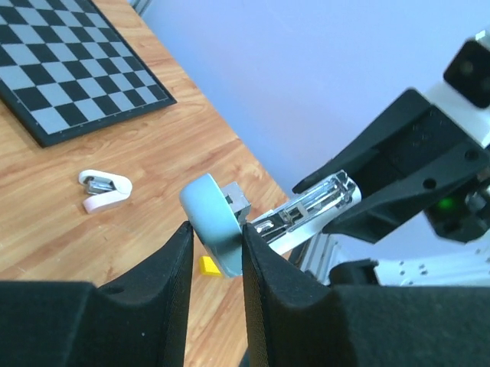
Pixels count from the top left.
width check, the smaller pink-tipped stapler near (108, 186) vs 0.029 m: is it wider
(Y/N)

Y.

